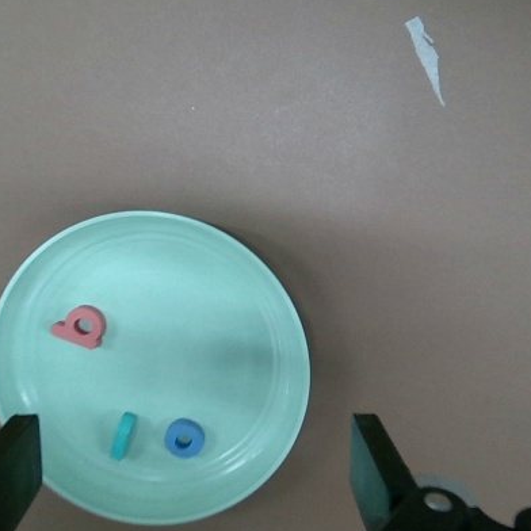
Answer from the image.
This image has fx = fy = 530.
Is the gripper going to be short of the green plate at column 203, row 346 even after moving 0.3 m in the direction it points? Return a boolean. false
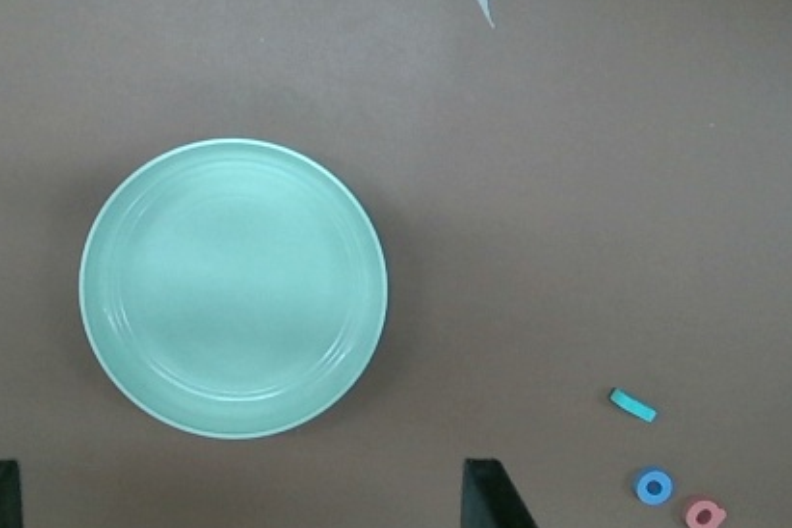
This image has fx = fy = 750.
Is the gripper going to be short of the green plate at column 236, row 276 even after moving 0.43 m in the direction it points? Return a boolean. false
